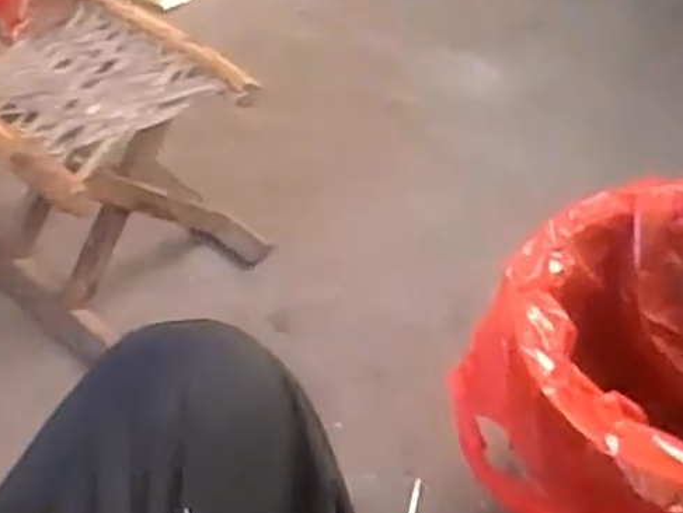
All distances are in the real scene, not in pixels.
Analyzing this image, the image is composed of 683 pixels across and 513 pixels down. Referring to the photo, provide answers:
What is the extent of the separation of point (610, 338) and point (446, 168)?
1.272ft

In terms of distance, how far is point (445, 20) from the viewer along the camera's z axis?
136.8cm

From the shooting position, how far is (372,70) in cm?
126.1

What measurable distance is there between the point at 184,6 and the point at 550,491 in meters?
0.883

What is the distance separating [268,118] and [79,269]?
29.4 cm

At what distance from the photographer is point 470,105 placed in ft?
4.015

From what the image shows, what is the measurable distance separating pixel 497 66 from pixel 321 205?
0.352 meters

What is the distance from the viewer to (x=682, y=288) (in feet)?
2.615

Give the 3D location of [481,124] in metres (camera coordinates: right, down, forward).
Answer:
(0.178, -0.169, 1.205)

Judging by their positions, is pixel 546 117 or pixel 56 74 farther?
pixel 546 117

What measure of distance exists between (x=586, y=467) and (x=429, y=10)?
0.880 metres

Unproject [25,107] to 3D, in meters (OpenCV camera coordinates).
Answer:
(-0.294, -0.140, 0.884)

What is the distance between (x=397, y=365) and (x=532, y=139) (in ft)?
1.245

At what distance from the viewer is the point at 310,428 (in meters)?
0.467

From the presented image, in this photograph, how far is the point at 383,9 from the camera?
1.373 metres

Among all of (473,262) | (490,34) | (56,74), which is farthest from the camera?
(490,34)

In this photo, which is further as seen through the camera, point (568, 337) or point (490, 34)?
point (490, 34)

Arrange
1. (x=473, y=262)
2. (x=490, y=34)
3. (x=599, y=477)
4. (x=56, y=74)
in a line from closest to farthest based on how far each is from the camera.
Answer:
(x=599, y=477) → (x=56, y=74) → (x=473, y=262) → (x=490, y=34)

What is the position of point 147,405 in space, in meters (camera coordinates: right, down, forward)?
(-0.084, 0.064, 0.423)

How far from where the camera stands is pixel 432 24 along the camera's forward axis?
1.366 meters

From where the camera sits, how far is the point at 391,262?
110.8 cm

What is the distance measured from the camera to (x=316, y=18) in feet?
4.384

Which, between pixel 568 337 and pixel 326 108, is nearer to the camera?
pixel 568 337
